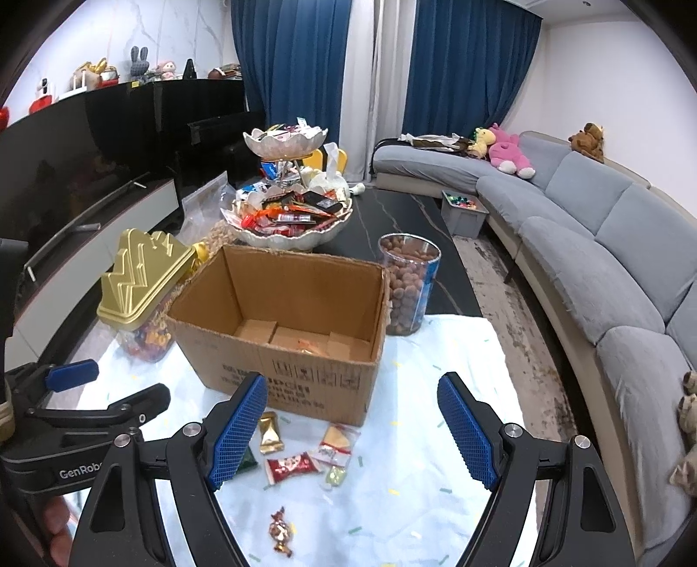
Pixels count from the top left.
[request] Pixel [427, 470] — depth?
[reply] 0.27 m.
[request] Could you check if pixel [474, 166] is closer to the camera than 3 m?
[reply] Yes.
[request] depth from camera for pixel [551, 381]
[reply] 0.81 m.
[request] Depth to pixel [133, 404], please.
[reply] 0.10 m.
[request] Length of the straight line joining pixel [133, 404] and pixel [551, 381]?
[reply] 1.18 m.
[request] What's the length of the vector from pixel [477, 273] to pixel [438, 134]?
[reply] 1.68 m.
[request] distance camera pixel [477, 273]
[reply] 1.33 m.
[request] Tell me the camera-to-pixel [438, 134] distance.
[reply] 2.14 m.
